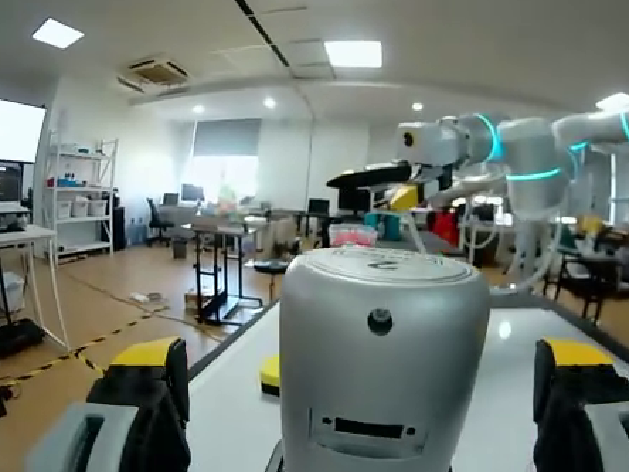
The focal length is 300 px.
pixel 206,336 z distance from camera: 199.2 cm
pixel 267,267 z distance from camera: 244.3 cm
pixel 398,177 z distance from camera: 46.0 cm
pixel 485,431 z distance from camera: 21.3 cm
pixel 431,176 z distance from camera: 40.7 cm
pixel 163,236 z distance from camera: 497.7 cm
